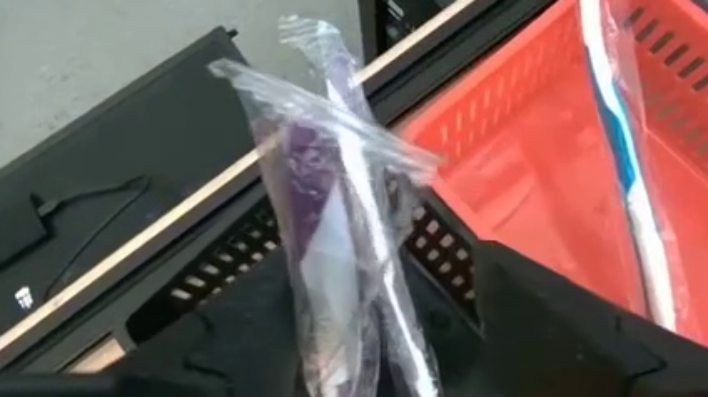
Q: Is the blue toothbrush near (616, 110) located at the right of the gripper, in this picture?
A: yes
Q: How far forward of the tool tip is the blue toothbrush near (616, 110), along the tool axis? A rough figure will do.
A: About 0.09 metres, forward only.
